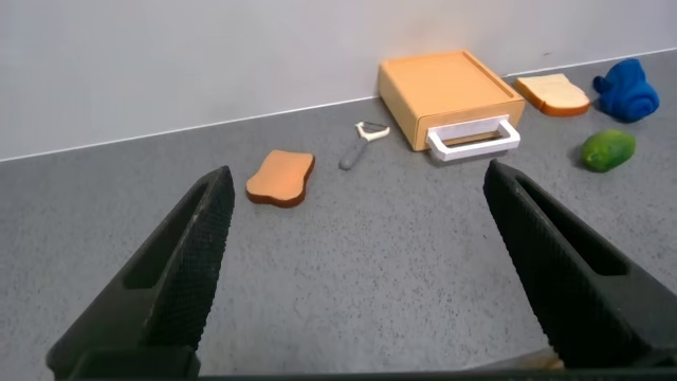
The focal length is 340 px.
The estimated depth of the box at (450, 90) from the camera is six hundred nineteen millimetres.
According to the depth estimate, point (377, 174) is five hundred eighty-three millimetres from the camera.
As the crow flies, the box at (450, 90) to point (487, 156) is one hundred thirty-six millimetres.
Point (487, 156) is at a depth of five hundred ninety-eight millimetres.
